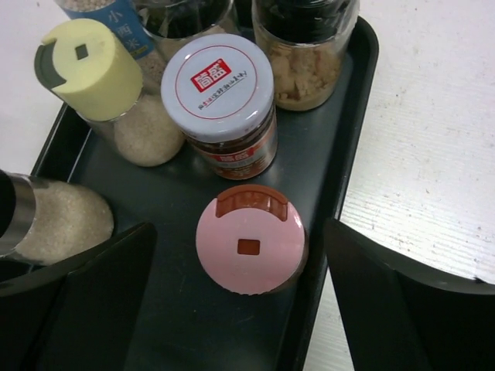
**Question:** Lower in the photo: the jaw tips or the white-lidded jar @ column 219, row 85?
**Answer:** In the photo, the jaw tips appear lower than the white-lidded jar @ column 219, row 85.

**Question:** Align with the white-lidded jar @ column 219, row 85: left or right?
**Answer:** Left, no doubt.

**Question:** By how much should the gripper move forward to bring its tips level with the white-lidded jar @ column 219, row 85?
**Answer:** 6.3 cm or so.

